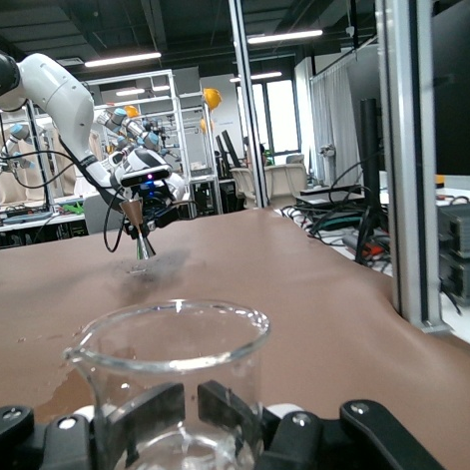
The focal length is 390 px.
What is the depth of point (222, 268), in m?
0.835
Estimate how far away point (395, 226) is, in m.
0.450
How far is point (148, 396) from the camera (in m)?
0.095
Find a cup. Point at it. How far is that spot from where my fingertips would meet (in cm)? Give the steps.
Where the fingertips would meet: pixel (194, 381), depth ≈ 16.4 cm
Cup: pixel (170, 368), depth ≈ 9.6 cm
Ahead = object depth - fingertip depth = 9.6 - 16.4 = -6.8 cm
Right of the fingertips ≈ -0.2 cm
Down from the fingertips ≈ -2.8 cm
Total distance = sqrt(ahead^2 + right^2 + down^2) = sqrt((-6.8)^2 + (-0.2)^2 + (-2.8)^2) = 7.4 cm
